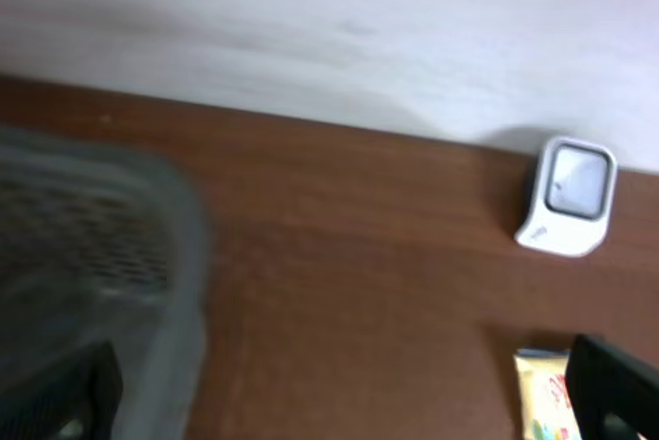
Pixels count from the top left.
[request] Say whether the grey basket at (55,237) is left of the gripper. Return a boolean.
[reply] True
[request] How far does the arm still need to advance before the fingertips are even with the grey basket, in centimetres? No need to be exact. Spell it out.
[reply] Twenty-seven centimetres.
